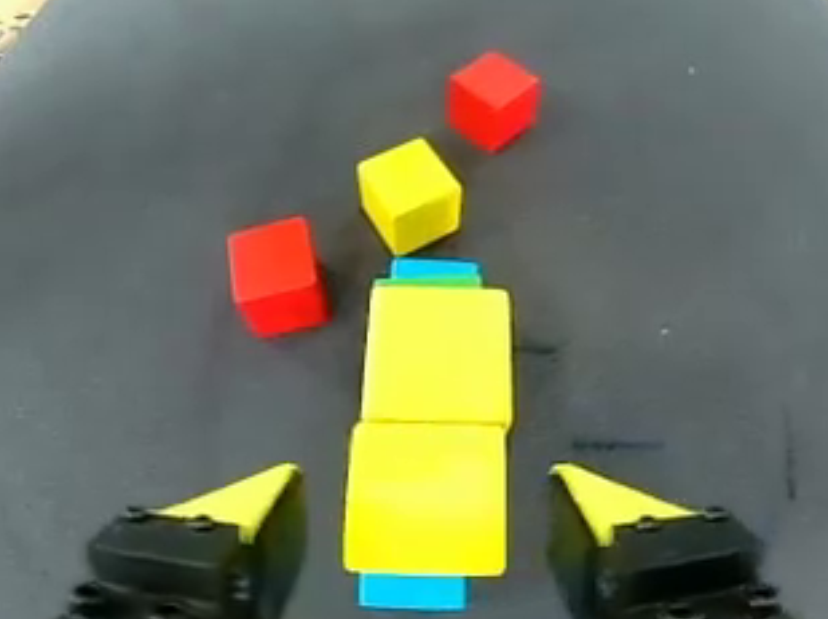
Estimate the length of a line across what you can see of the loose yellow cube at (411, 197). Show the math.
Actual size ≈ 4.0 cm
Opposite edges: (388, 150), (434, 241)
Size in the image = sqrt((434 - 388)^2 + (241 - 150)^2) = 102 px
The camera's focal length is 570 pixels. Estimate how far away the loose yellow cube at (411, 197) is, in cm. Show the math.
Distance from the camera = focal length * actual size / size in the image = 570 * 4.0 / 102 = 22.4 cm
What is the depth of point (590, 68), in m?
0.292
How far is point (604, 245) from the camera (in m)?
0.232
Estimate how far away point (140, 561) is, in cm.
6.6
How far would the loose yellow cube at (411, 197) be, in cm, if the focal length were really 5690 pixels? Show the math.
Distance from the camera = focal length * actual size / size in the image = 5690 * 4.0 / 102 = 223.1 cm
